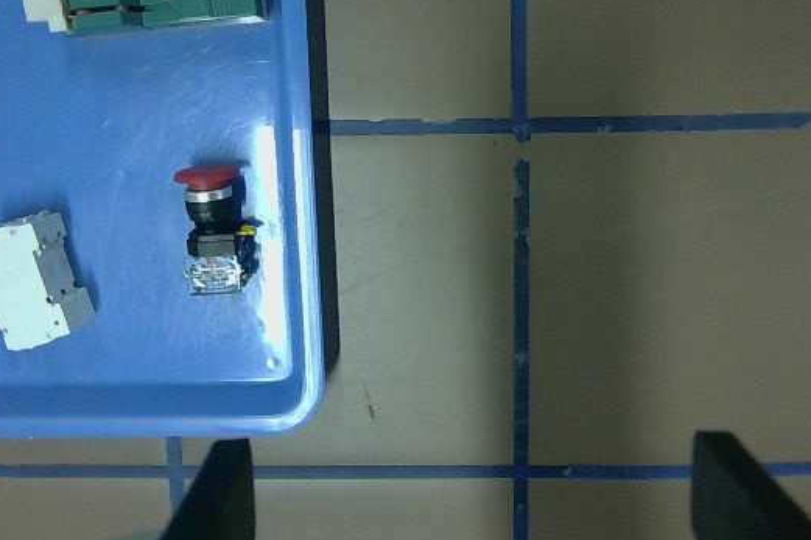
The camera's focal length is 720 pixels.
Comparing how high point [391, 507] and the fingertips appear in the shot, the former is lower.
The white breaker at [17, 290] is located 0.39 meters from the end effector's fingertips.
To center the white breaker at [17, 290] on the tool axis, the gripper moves 0.26 meters to the left and 0.04 meters down.
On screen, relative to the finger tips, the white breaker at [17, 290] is higher.
